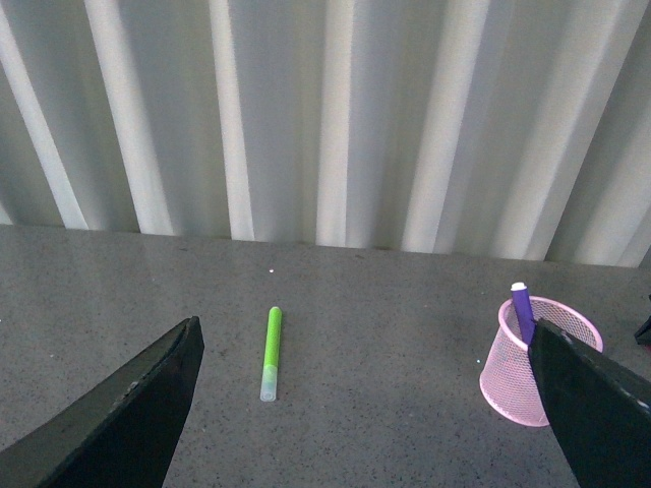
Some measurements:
The camera's distance to the green marker comes out to 0.430 metres.
Measured left/right from the fingertips, the green marker sits 0.067 metres to the left.
